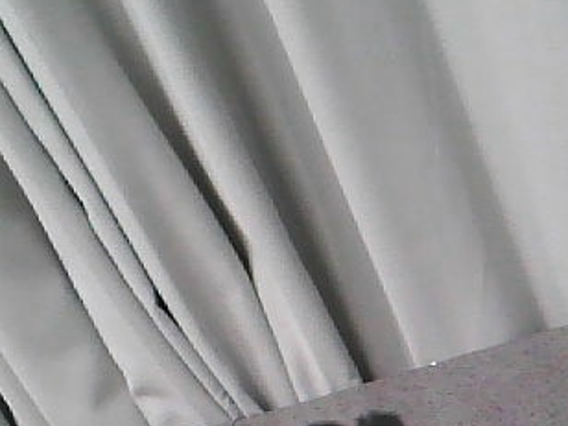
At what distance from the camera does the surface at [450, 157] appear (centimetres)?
The surface at [450, 157] has a depth from the camera of 69.3 centimetres.
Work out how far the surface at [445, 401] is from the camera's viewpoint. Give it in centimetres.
In this image, the depth of the surface at [445, 401] is roughly 67.2 centimetres.
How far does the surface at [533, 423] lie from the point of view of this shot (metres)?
In camera coordinates, the surface at [533, 423] has a depth of 0.595 metres.
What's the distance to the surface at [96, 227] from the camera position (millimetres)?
The surface at [96, 227] has a depth from the camera of 747 millimetres.
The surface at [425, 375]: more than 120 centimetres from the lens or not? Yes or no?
no
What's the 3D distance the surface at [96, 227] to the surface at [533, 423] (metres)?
The Euclidean distance from the surface at [96, 227] to the surface at [533, 423] measures 0.376 metres.
